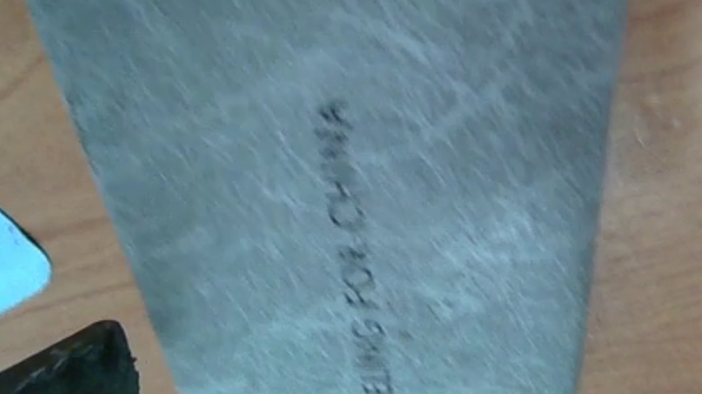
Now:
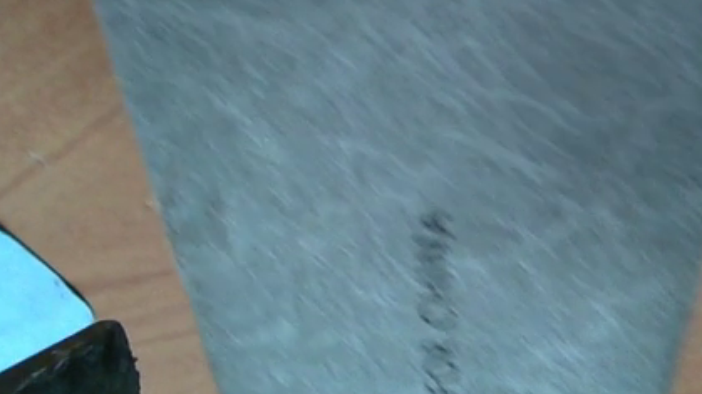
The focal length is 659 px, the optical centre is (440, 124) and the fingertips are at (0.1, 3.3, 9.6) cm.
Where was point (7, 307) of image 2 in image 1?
out of view
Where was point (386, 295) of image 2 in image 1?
[294, 196]
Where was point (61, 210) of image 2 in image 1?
[10, 151]
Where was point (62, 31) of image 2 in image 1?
out of view
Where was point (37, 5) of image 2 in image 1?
out of view
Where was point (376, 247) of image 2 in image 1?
[279, 142]
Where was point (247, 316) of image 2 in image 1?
[163, 222]
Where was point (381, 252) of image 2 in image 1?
[284, 147]
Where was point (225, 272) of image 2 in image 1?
[136, 175]
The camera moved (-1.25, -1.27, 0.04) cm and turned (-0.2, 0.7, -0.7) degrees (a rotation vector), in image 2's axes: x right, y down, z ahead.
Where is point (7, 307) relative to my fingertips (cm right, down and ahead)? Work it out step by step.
Same point in image 1: out of view, so can't triangulate
Estimated depth ≈ 14.6 cm
Right of the camera = (x - centre x) × depth / focal length = (7 - 440) × 14.6 / 659 = -9.6 cm
Down from the camera = (y - centre y) × depth / focal length = (307 - 124) × 14.6 / 659 = 4.1 cm
From the fingertips = (right, down, depth) - fingertips = (-9.6, 4.1, 14.6) - (0.1, 3.3, 9.6) = (-9.7, 0.8, 5.0) cm
Between the fingers? no
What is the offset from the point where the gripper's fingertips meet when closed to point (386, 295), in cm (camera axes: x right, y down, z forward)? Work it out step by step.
Same point in image 1: (294, 196)
Lens distortion: small
Corrected for the turn = (294, 196) rotated by (0.2, -0.7, 0.7) degrees = (285, 192)
Parallax in y = 192 - 295 = -103 px
Pixels from centre = 192 - 124 = 68 px
Depth = (focal length × move down - pixels from centre × move ahead) / parallax = (659 × (-1.27) - 68 × 0.04) / (-103) = (-836.93 - 2.72) / (-103) = -839.65 / (-103) = 8.2 cm
Right of the camera = (x - centre x) × depth / focal length = (386 - 440) × 8.2 / 659 = -0.7 cm
Down from the camera = (y - centre y) × depth / focal length = (295 - 124) × 8.2 / 659 = 2.1 cm
From the fingertips = (right, down, depth) - fingertips = (-0.7, 2.1, 8.2) - (0.1, 3.3, 9.6) = (-0.8, -1.2, -1.4) cm
Between the fingers? maybe
